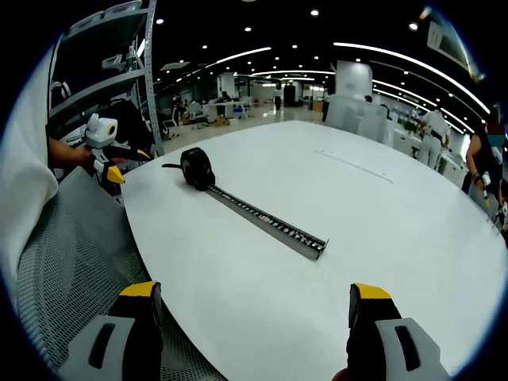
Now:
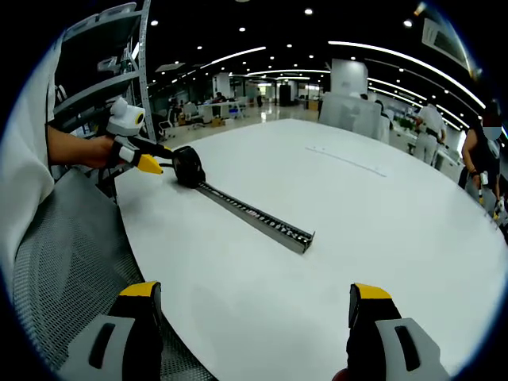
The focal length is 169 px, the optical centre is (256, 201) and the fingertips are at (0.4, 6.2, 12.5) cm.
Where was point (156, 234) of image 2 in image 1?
[163, 235]
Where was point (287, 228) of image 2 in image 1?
[301, 235]
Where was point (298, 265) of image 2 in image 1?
[310, 271]
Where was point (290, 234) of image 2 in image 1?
[304, 241]
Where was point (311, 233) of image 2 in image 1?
[325, 241]
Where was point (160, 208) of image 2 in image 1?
[168, 209]
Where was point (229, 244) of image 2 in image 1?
[238, 248]
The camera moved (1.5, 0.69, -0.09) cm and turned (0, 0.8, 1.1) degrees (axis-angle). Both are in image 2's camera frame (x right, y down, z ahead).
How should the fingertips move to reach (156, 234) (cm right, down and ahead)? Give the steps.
Same point in image 1: (163, 235)
Lens distortion: too large to triangulate
Estimated depth ~ 23.4 cm
Right of the camera ~ -16.1 cm
Down from the camera ~ 5.4 cm
Offset = (right, down, depth) - fingertips = (-16.1, 5.4, 23.4) - (0.4, 6.2, 12.5) = (-16.5, -0.8, 10.9) cm
Between the fingers? no
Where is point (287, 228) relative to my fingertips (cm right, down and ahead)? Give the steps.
Same point in image 1: (301, 235)
Lens distortion: too large to triangulate
Estimated depth ~ 23.0 cm
Right of the camera ~ 4.4 cm
Down from the camera ~ 3.9 cm
Offset = (right, down, depth) - fingertips = (4.4, 3.9, 23.0) - (0.4, 6.2, 12.5) = (4.0, -2.3, 10.5) cm
Between the fingers? no
